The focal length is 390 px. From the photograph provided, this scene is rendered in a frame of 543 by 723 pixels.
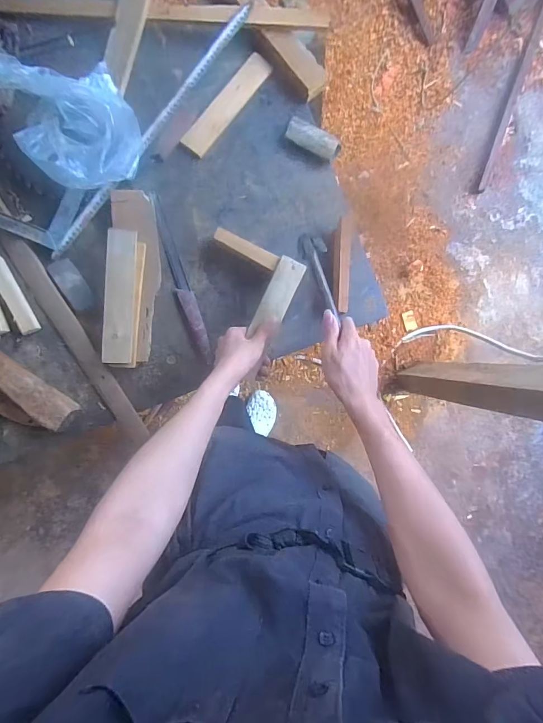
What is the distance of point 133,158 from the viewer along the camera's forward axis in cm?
67.4

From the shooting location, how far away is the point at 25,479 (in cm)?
135.1

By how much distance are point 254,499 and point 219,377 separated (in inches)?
7.04

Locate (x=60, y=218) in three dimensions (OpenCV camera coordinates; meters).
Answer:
(-0.376, -0.254, 0.695)

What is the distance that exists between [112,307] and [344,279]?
1.348ft

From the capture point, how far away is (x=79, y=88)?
1.958ft

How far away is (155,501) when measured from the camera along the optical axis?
1.311 feet

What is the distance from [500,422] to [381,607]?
1395 millimetres

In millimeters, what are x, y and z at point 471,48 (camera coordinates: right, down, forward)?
(804, -1260, 1565)

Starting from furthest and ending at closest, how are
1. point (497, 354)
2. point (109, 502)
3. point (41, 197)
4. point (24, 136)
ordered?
point (497, 354) → point (41, 197) → point (24, 136) → point (109, 502)

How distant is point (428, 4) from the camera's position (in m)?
1.512

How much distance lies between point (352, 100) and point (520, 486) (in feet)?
5.438

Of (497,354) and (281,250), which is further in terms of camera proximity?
(497,354)

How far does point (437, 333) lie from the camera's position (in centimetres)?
149.8

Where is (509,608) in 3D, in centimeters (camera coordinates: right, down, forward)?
(92.6, 96.5, 151.8)

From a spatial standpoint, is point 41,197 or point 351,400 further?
point 41,197

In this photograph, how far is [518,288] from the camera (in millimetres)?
1571

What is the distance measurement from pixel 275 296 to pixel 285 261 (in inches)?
2.73

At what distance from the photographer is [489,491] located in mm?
1547

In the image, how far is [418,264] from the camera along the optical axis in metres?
1.509

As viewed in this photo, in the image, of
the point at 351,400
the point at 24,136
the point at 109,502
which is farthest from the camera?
the point at 24,136

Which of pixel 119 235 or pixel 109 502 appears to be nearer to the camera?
pixel 109 502

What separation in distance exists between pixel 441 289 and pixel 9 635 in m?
1.596
